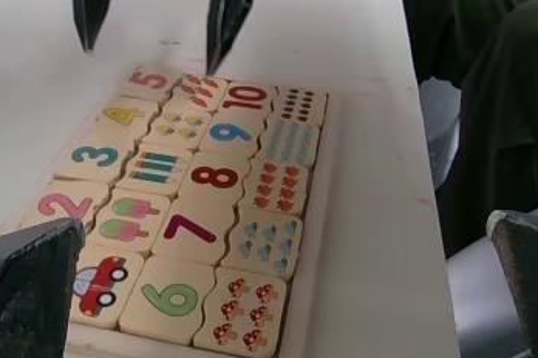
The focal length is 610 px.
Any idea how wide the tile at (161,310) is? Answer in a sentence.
A gripper closing on the tile at (161,310) needs an opening of about 2.6 cm.
